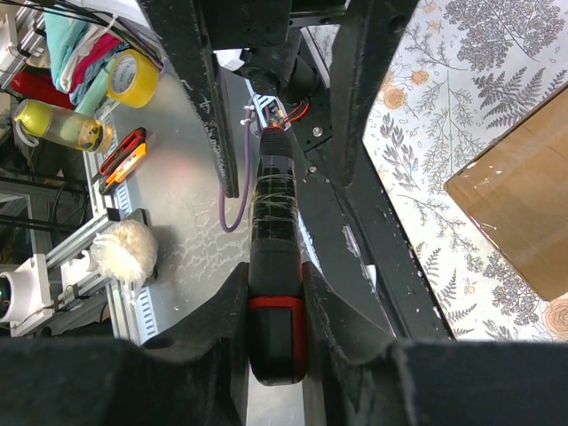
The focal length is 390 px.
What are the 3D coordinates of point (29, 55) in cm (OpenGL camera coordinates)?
(-75.7, 46.9, -112.5)

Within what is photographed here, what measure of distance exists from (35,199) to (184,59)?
2415mm

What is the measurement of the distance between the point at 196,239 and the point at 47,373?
2.113ft

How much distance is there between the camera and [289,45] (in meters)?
0.474

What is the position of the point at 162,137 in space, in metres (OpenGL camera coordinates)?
(-0.236, 0.147, -0.744)

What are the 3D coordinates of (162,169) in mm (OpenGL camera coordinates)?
(-232, 84, -732)

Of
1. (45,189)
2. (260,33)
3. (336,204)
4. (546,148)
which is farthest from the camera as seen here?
(45,189)

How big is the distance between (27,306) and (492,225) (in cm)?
89.2

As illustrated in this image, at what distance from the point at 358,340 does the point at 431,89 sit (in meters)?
0.481

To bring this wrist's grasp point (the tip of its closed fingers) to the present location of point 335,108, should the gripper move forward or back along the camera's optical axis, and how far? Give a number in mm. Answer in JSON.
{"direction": "forward", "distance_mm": 37}

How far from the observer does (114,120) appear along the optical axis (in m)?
0.840

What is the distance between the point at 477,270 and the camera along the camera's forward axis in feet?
1.416

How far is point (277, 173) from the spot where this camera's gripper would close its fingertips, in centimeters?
3.8

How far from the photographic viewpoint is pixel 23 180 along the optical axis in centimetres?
204.5

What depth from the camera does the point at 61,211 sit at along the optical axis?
2238mm

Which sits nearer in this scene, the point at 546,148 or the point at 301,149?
the point at 546,148

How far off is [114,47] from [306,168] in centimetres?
55.4

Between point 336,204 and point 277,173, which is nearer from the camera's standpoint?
point 277,173

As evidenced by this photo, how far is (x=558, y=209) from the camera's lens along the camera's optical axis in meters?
0.268

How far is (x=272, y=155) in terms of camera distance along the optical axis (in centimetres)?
17.4

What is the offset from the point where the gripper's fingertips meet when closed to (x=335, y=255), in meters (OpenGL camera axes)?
(0.073, -0.037, -0.372)

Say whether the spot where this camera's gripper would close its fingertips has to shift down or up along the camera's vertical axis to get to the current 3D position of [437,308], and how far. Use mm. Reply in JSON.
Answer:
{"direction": "down", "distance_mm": 92}

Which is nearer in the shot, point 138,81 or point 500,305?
point 500,305

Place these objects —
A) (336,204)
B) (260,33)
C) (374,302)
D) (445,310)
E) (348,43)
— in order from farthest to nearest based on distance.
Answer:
(336,204)
(374,302)
(445,310)
(260,33)
(348,43)

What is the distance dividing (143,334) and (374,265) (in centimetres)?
46.0

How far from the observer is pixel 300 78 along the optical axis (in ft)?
1.761

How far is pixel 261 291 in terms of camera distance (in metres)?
0.114
